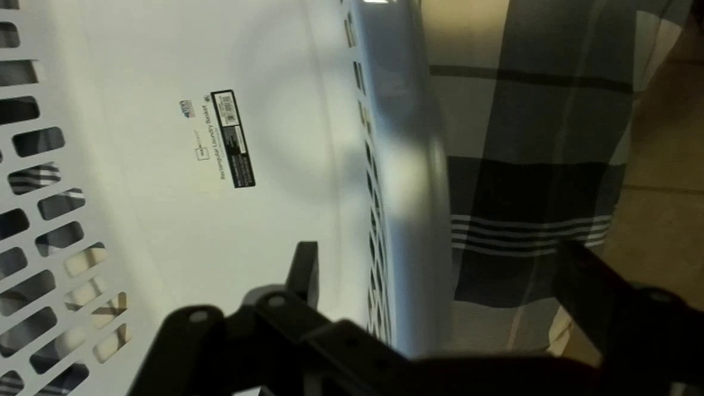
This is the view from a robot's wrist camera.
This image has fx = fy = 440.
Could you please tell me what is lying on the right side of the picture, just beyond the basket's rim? A plaid cloth
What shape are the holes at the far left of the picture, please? Rounded rectangular slots
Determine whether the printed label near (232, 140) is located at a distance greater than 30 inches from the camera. No.
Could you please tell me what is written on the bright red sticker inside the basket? The sticker inside the basket is actually black and white, not bright red, and most of its print is too small to read.
